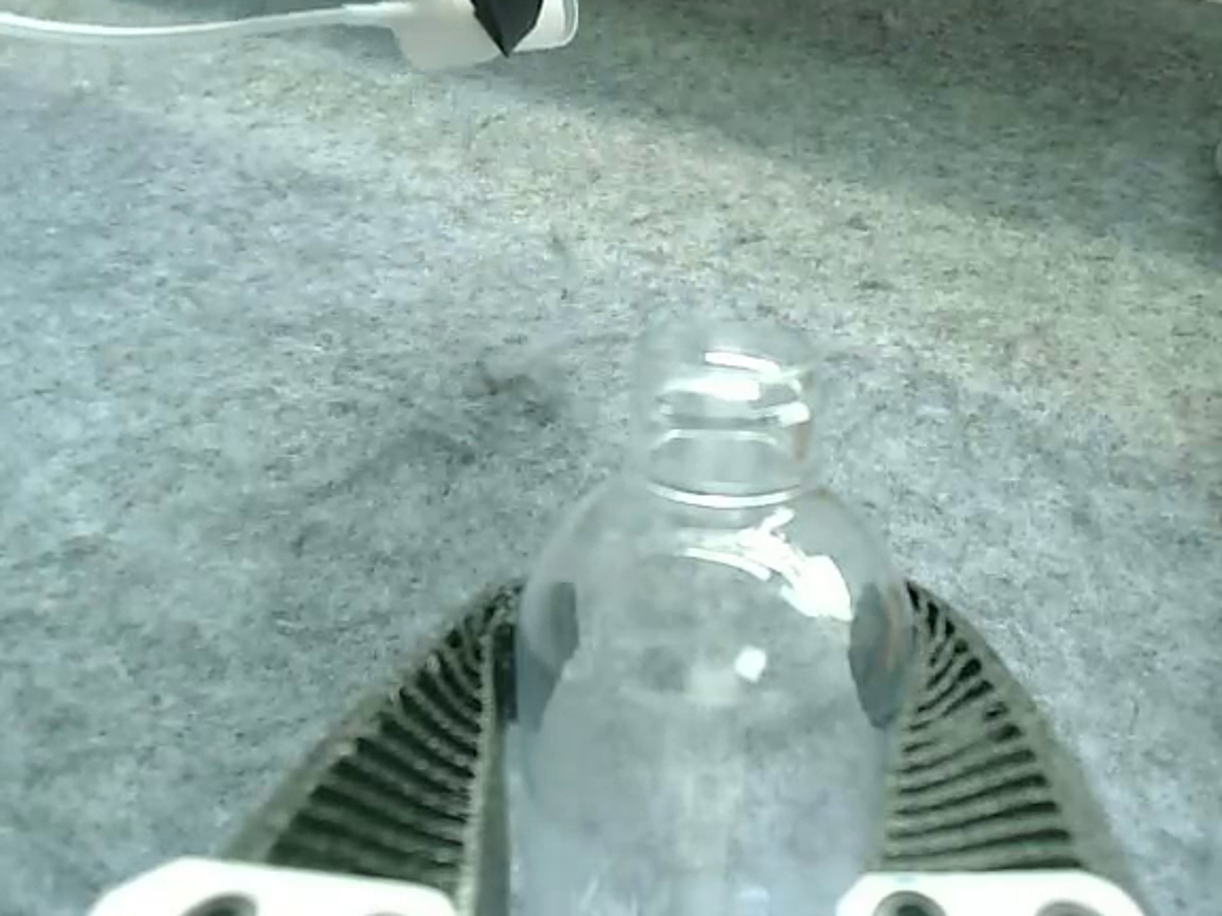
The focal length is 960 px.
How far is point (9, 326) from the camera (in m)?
0.26
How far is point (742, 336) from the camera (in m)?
0.26
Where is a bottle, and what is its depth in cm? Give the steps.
Location: (672, 778)
Edge pixels: (519, 622), (908, 622)
Size in the image = 908 - 519 = 389 px
Actual size ≈ 4.7 cm
Depth = focal length × actual size / size in the image = 960 × 4.7 / 389 = 11.6 cm
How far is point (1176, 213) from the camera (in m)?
0.30
